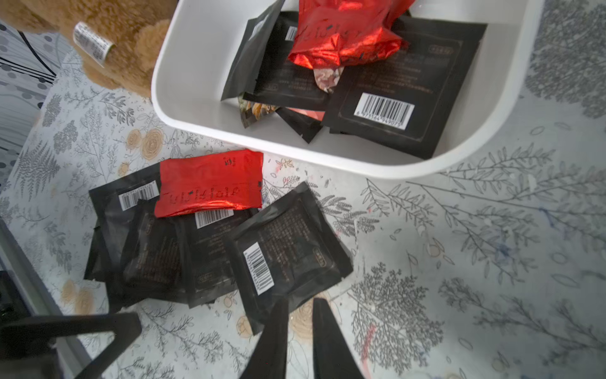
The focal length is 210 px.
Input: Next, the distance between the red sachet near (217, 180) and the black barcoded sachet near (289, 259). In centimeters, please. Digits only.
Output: 9.0
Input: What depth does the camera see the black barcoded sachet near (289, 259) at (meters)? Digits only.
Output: 0.168
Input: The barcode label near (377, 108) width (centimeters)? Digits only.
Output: 1.7
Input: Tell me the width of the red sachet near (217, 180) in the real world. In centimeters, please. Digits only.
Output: 4.8
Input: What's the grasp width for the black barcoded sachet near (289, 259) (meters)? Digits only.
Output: 0.088
